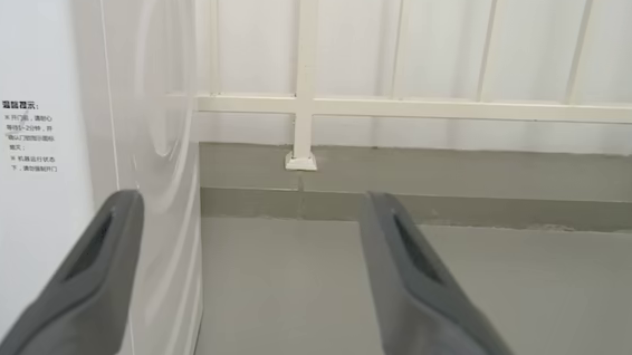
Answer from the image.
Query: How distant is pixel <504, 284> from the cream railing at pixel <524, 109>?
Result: Straight-line distance, the cream railing at pixel <524, 109> to pixel <504, 284>: 47.2cm.
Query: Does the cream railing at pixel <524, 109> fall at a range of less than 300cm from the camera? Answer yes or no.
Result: Yes.
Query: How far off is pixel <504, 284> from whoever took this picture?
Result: Measured from the camera, pixel <504, 284> is 110.5cm away.
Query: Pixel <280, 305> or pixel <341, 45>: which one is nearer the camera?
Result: Looking at pixel <280, 305> and pixel <341, 45>, what sits nearer the lens is pixel <280, 305>.
